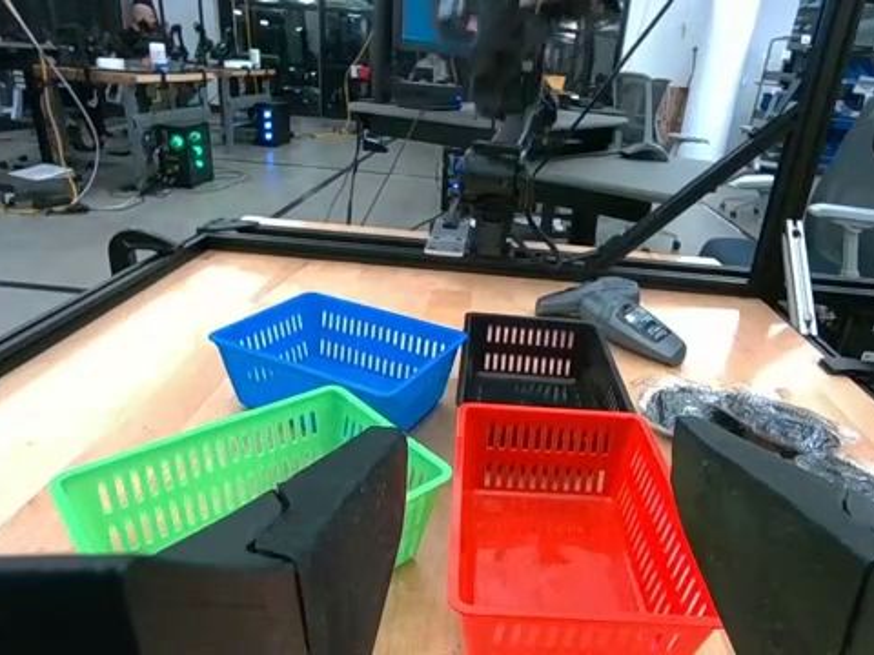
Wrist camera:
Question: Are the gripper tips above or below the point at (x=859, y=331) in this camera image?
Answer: Below.

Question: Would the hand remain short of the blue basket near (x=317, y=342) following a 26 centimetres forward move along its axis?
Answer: Yes.

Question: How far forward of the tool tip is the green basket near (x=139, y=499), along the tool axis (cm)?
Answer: 14.8 centimetres.

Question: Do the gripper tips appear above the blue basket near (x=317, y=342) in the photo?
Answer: No.

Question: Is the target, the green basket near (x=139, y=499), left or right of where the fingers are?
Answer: Left.

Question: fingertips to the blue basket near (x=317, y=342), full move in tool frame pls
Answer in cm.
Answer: 15.3 centimetres to the left, then 12.6 centimetres down, then 37.8 centimetres forward.

